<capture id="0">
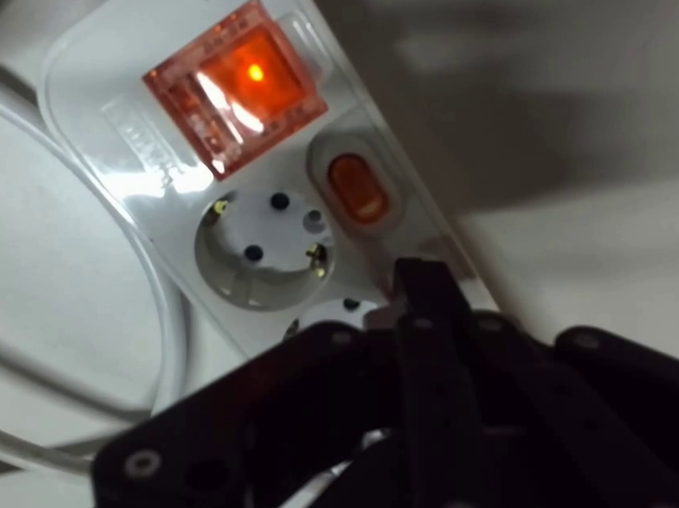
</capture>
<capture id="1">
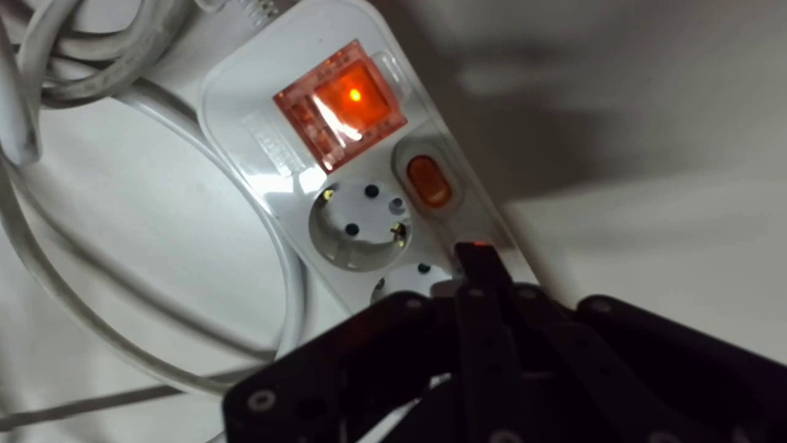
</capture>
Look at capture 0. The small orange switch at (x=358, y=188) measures 0.5 in across.
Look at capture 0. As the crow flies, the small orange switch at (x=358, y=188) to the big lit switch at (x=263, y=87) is 1.5 in.
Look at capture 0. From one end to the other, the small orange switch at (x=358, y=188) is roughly 0.9 in.
